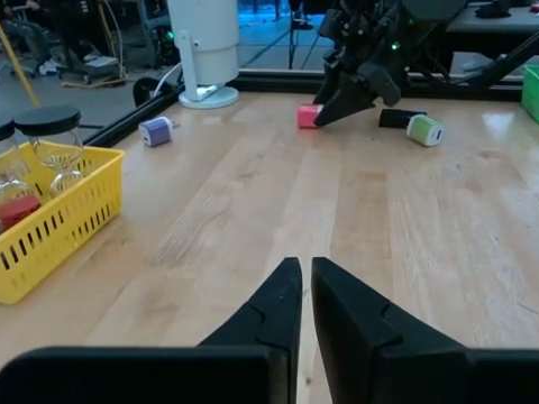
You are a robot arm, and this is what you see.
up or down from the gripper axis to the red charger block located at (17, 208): down
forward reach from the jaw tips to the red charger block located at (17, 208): 18.2 cm
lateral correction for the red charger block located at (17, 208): left
